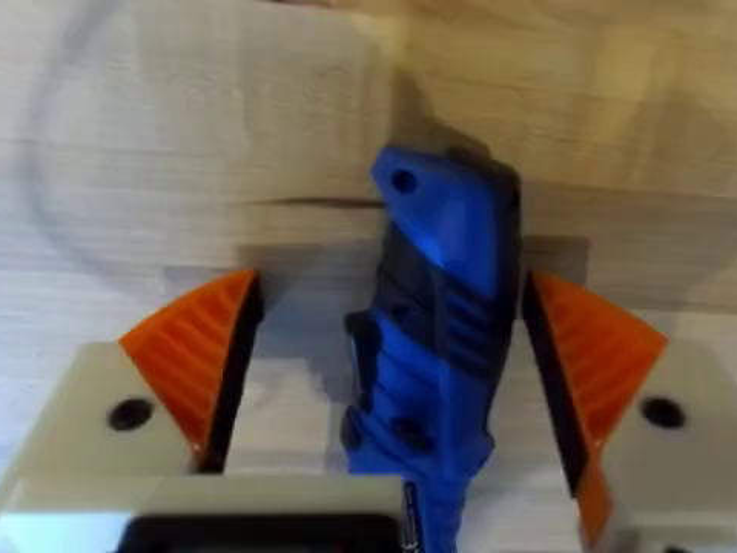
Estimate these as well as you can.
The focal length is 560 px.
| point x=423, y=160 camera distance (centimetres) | 17.4 |
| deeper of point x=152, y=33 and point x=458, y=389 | point x=458, y=389 |
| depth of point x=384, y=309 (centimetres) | 19.2 |
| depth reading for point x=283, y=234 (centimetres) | 19.1 |
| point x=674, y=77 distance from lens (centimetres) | 17.2 |
